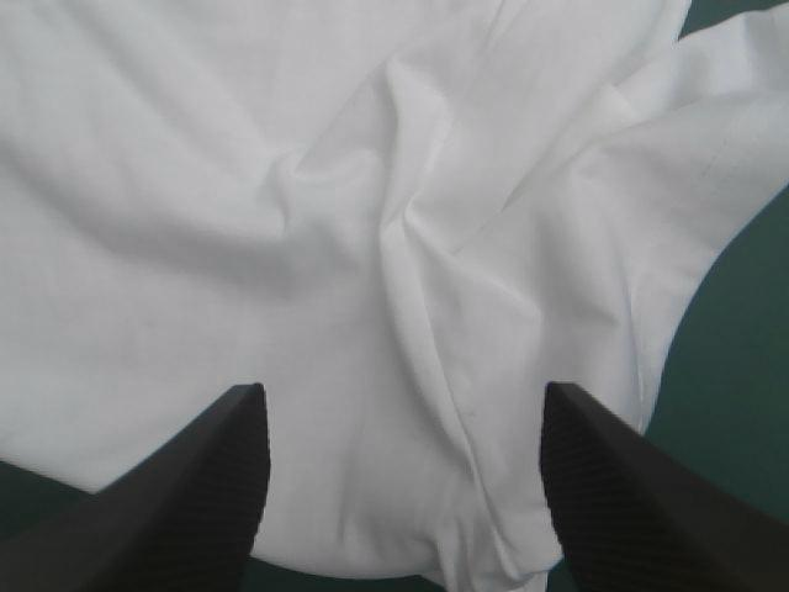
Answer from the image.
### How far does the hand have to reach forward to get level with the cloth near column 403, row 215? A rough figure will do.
4in.

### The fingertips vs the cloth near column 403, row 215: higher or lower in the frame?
Lower.

